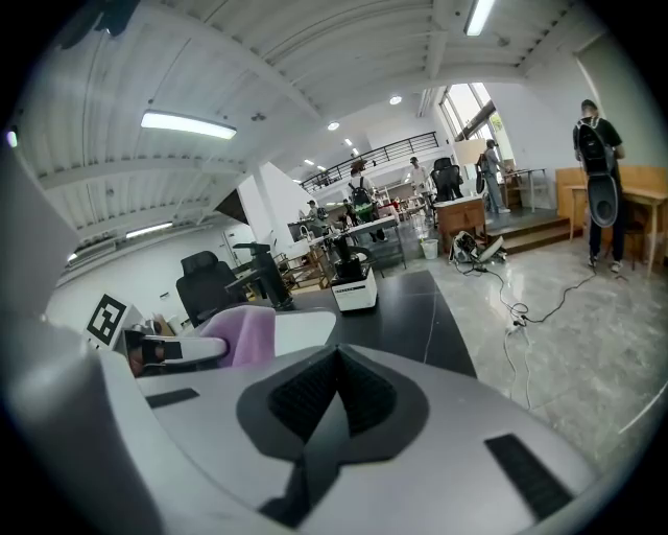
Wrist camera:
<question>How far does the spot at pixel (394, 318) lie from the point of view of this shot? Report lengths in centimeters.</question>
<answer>23.6 cm.</answer>
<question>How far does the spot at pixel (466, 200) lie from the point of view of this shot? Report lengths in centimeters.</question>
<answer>165.7 cm.</answer>
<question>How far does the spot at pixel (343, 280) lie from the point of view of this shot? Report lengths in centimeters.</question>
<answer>26.0 cm.</answer>
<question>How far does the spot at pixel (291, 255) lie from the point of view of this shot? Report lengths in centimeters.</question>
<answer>243.1 cm.</answer>
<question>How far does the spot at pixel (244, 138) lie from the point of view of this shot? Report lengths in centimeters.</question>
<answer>205.2 cm.</answer>
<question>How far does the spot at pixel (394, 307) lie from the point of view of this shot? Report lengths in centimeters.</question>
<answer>26.1 cm.</answer>
